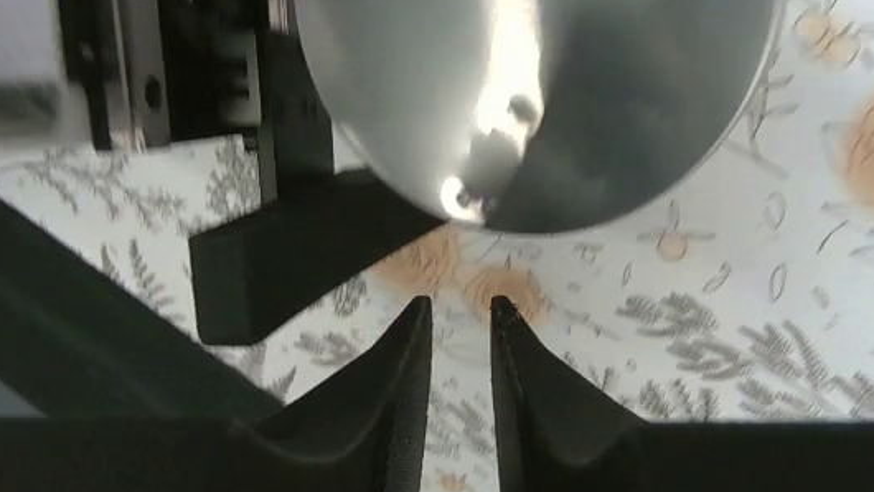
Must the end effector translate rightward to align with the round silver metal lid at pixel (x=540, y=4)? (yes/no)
yes

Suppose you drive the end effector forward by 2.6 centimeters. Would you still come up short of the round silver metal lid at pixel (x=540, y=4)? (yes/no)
no

